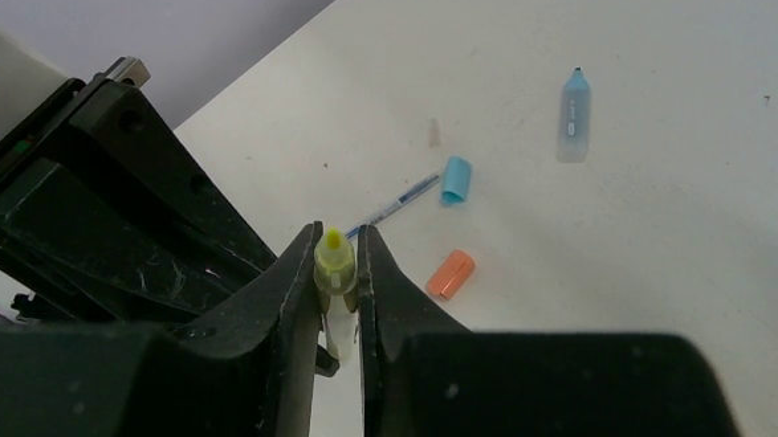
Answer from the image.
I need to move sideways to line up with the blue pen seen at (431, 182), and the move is 7.0 centimeters to the right.
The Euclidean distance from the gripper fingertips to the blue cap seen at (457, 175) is 34.7 centimeters.
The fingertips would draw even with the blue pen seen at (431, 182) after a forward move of 23.9 centimeters.
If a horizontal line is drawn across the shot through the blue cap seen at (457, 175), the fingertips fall below it.
